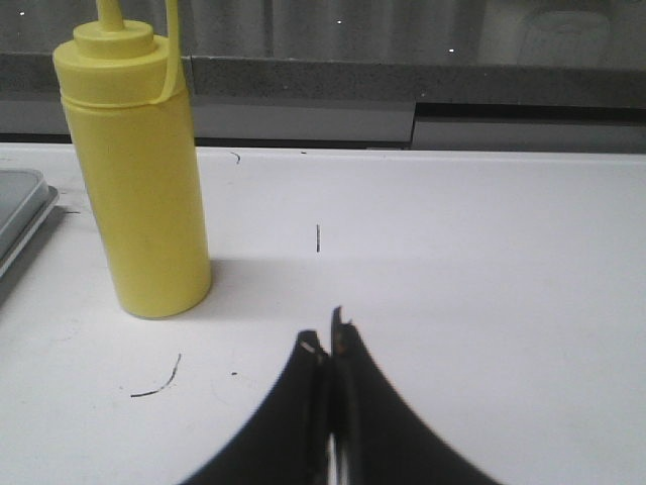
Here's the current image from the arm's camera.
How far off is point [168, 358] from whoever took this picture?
29.8 cm
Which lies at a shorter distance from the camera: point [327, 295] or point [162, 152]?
point [162, 152]
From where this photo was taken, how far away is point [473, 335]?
32.1 cm
